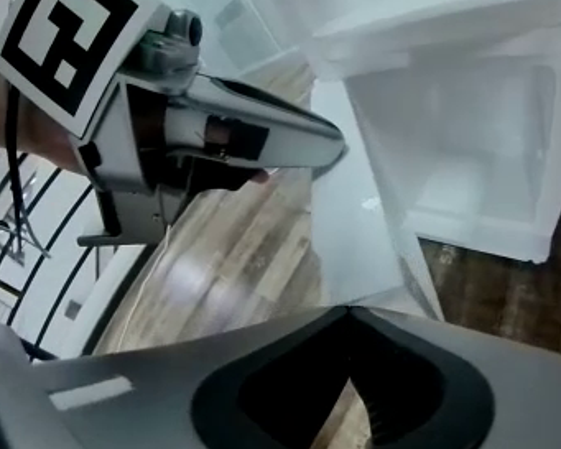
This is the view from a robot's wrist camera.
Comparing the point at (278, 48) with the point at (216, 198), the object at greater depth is the point at (278, 48).
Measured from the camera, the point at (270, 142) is 137 mm away.
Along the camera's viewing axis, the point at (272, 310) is 641 mm out.
